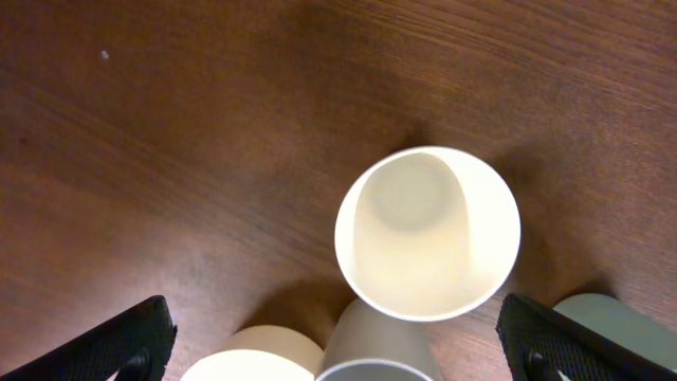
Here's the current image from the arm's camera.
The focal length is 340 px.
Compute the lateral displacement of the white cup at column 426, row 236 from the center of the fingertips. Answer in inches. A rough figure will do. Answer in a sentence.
The horizontal offset in the image from the tool tip to the white cup at column 426, row 236 is 2in right.

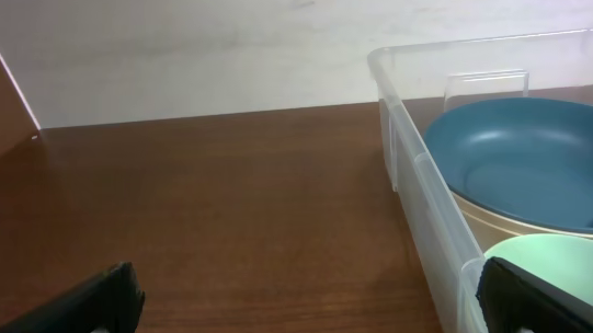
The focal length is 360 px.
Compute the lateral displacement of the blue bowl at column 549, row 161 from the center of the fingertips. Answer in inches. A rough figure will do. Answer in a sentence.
The horizontal offset in the image from the tool tip to the blue bowl at column 549, row 161 is 10in right.

